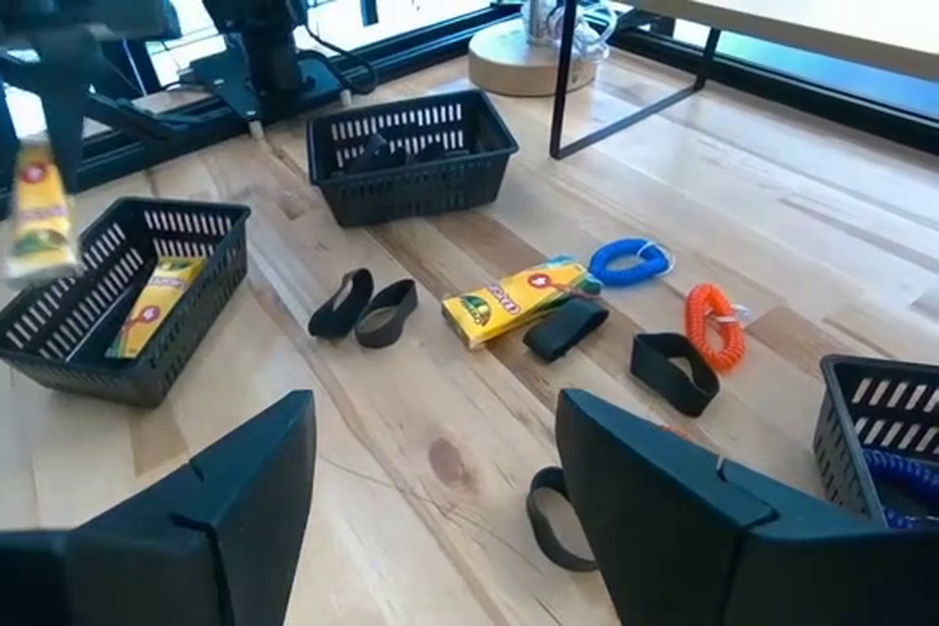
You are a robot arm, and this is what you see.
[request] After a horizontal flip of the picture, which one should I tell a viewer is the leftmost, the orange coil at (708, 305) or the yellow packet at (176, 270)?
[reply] the orange coil
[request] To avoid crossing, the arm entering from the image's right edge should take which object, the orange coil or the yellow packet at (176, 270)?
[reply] the orange coil
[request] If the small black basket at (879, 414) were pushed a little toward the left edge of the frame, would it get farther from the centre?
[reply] no
